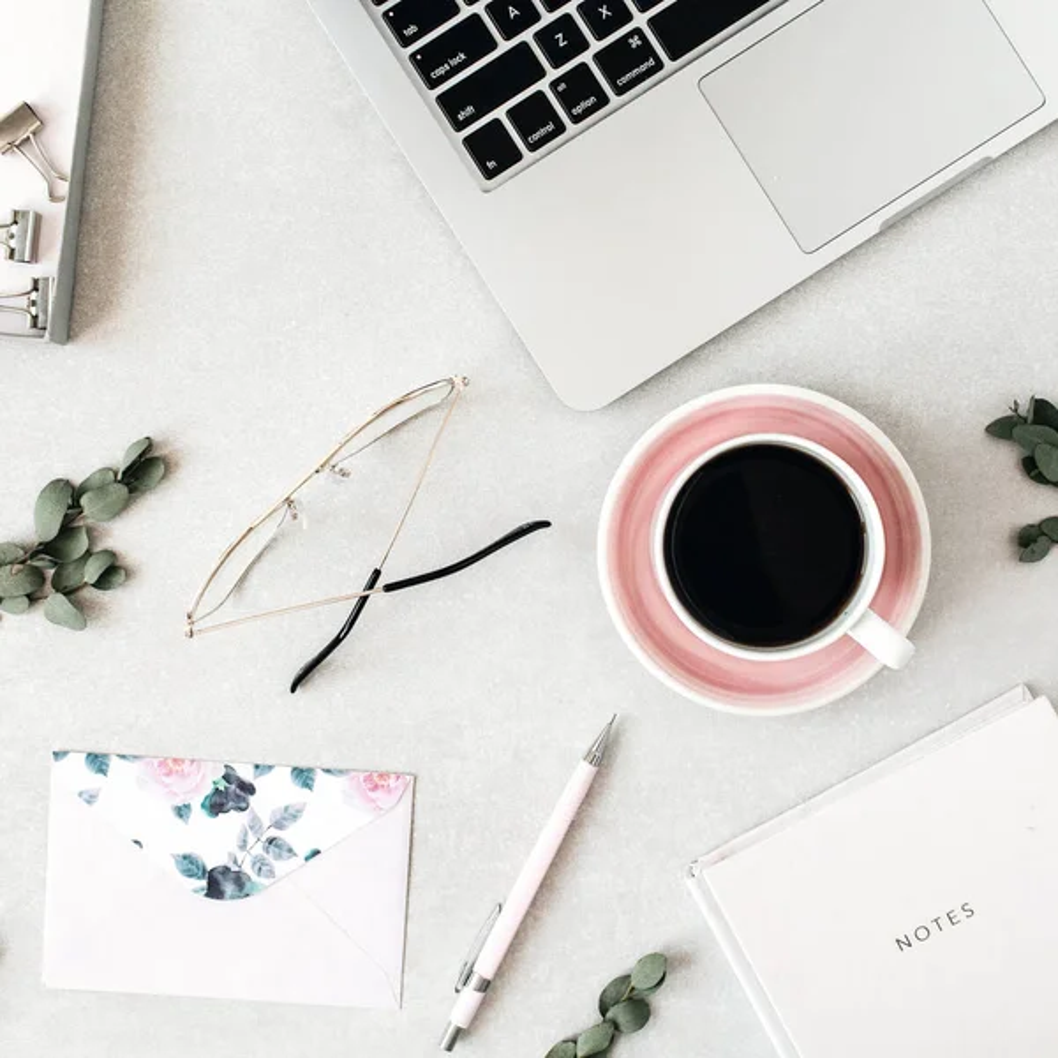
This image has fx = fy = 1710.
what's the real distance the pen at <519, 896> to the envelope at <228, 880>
In the real scene, the pen at <519, 896> and the envelope at <228, 880> are separated by 114 mm, point to point.
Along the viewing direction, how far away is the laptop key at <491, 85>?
Seen from the camera, the laptop key at <491, 85> lies at a depth of 611 mm.
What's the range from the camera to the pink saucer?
The range from the camera to the pink saucer is 638 mm.
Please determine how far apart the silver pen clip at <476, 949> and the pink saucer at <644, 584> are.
distance from the silver pen clip at <476, 949> to the pink saucer at <644, 584> is roughly 158 mm
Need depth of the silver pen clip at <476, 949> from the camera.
From the lens, the silver pen clip at <476, 949> is about 664 mm away.
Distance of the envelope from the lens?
From the lens, the envelope is about 665 mm away.
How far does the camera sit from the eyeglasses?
Along the camera's viewing axis, the eyeglasses is 667 mm out.
